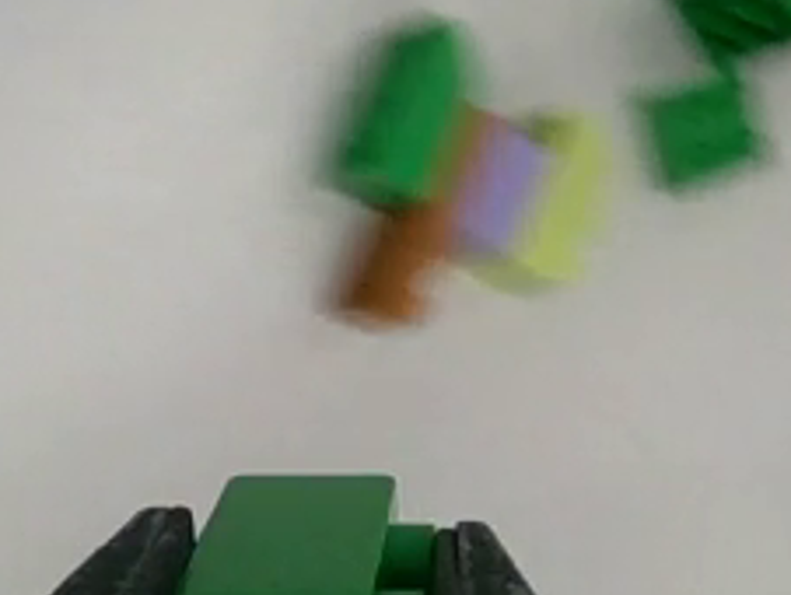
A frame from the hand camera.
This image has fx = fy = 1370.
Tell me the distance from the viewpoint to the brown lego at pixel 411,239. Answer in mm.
That's 357 mm.
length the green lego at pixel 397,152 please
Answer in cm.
5.2 cm, roughly.
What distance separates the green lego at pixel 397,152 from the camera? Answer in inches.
That's 13.9 in.
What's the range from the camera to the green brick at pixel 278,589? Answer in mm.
121 mm.
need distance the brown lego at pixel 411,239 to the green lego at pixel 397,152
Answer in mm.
Looks like 23 mm.
